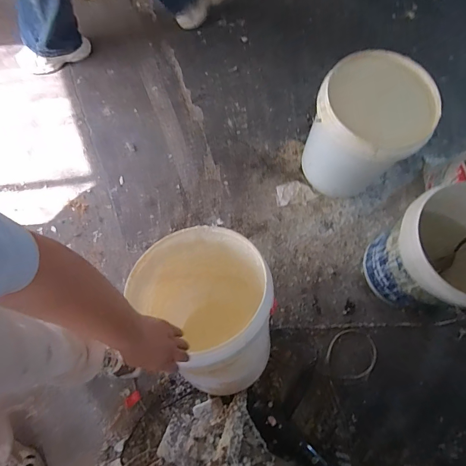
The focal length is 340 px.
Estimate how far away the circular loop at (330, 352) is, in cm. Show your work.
Edges: (325, 354), (377, 354)
True span ≈ 15.7 cm
Span in the image = 377 − 325 = 52 px
Distance = focal length × true span / span in the image = 340 × 15.7 / 52 = 102.7 cm
